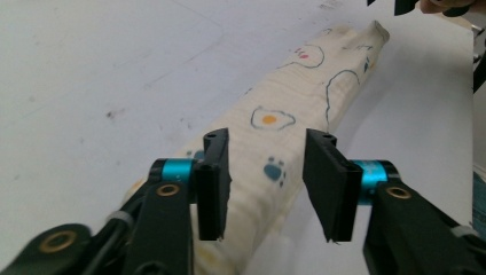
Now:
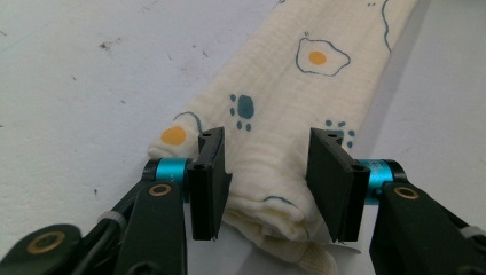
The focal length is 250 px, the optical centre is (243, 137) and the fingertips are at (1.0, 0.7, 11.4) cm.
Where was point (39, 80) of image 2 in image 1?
[53, 140]
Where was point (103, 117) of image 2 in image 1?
[100, 176]
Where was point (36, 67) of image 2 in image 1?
[52, 129]
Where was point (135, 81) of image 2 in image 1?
[131, 146]
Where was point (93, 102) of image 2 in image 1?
[94, 162]
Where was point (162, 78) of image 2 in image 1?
[152, 145]
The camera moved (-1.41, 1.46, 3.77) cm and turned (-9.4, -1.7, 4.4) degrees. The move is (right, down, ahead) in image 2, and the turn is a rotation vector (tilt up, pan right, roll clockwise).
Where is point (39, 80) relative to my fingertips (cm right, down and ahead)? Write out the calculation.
In image 1: (53, 140)
Lens distortion: small
Without the rotation = (53, 140) rotated by (9.4, 1.7, -4.4) degrees = (62, 113)
Disparity in y = 113 - 80 = 33 px
Pixels from centre = 113 - 137 = -24 px
Depth = (focal length × move down - pixels from centre × move ahead) / disparity = (250 × 1.46 - (-24) × 3.77) / 33 = (365 - (-90.48)) / 33 = 455.48 / 33 = 13.8 cm
Right of the camera = (x - centre x) × depth / focal length = (39 - 243) × 13.8 / 250 = -11.3 cm
Down from the camera = (y - centre y) × depth / focal length = (80 - 137) × 13.8 / 250 = -3.1 cm
From the fingertips = (right, down, depth) - fingertips = (-11.3, -3.1, 13.8) - (1.0, 0.7, 11.4) = (-12.3, -3.8, 2.4) cm
Between the fingers? no
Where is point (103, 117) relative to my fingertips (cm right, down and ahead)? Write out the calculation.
In image 1: (100, 176)
Lens distortion: small
Without the rotation = (100, 176) rotated by (9.4, 1.7, -4.4) degrees = (113, 145)
Disparity in y = 145 - 117 = 28 px
Pixels from centre = 145 - 137 = 8 px
Depth = (focal length × move down - pixels from centre × move ahead) / disparity = (250 × 1.46 - 8 × 3.77) / 28 = (365 - 30.16) / 28 = 334.84 / 28 = 12.0 cm
Right of the camera = (x - centre x) × depth / focal length = (103 - 243) × 12.0 / 250 = -6.7 cm
Down from the camera = (y - centre y) × depth / focal length = (117 - 137) × 12.0 / 250 = -1.0 cm
From the fingertips = (right, down, depth) - fingertips = (-6.7, -1.0, 12.0) - (1.0, 0.7, 11.4) = (-7.7, -1.7, 0.6) cm
Between the fingers? no
